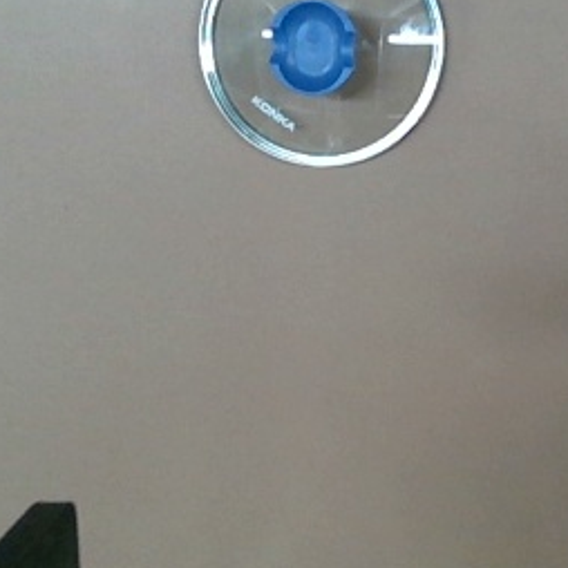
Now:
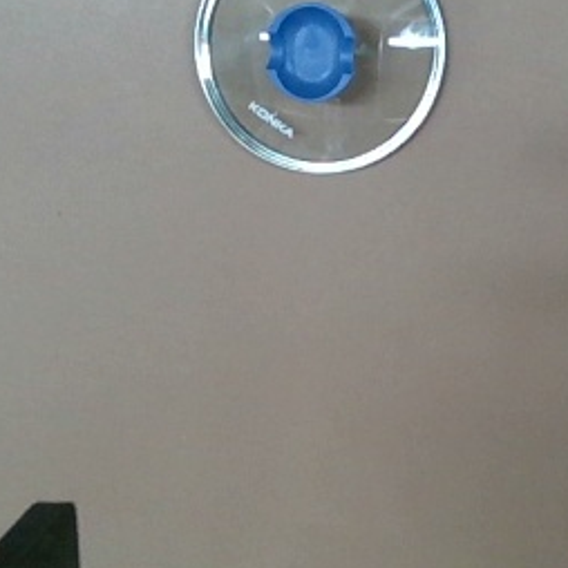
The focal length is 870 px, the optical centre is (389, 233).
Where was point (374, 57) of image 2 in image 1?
[374, 52]
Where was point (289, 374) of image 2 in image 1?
[291, 366]
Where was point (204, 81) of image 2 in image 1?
[208, 76]
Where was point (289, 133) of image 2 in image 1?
[291, 127]
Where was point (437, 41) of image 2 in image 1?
[435, 38]
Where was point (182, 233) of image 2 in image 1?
[185, 227]
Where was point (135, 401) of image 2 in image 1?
[138, 394]
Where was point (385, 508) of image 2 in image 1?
[386, 500]
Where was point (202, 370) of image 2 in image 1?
[204, 362]
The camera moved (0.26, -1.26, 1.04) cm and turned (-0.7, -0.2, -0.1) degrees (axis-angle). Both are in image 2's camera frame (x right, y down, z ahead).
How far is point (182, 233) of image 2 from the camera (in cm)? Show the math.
Same point in image 1: (185, 227)
Lens distortion: small
With the camera's turn undone = (185, 227) rotated by (0.7, 0.2, 0.1) degrees = (188, 216)
Disparity in y = 216 - 233 = -17 px
Pixels from centre = 216 - 233 = -17 px
Depth = (focal length * move down - pixels from centre * move ahead) / disparity = (870 * (-1.26) - (-17) * 1.04) / (-17) = (-1096.2 - (-17.68)) / (-17) = -1078.52 / (-17) = 63.4 cm
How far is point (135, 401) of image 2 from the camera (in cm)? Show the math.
Same point in image 1: (138, 394)
Lens distortion: small
With the camera's turn undone = (138, 394) rotated by (0.7, 0.2, 0.1) degrees = (142, 382)
Disparity in y = 382 - 401 = -19 px
Pixels from centre = 382 - 233 = 149 px
Depth = (focal length * move down - pixels from centre * move ahead) / disparity = (870 * (-1.26) - 149 * 1.04) / (-19) = (-1096.2 - 154.96) / (-19) = -1251.16 / (-19) = 65.9 cm
